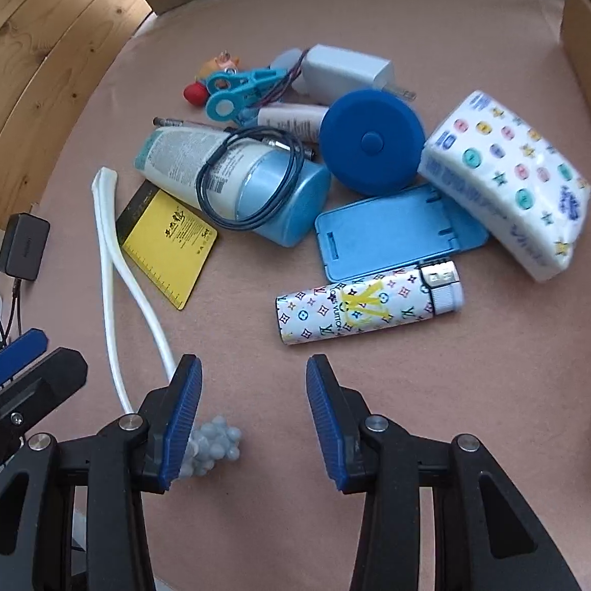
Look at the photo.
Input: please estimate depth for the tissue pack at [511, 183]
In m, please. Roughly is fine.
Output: 0.08 m.
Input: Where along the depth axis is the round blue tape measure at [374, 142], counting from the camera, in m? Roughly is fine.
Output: 0.12 m.
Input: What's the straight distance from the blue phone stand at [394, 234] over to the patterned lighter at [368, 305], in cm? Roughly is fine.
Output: 3 cm.
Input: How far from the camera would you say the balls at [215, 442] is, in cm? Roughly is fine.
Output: 13 cm.
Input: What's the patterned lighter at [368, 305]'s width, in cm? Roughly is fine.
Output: 2 cm.
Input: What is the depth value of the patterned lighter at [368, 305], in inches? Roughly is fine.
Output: 5 in.
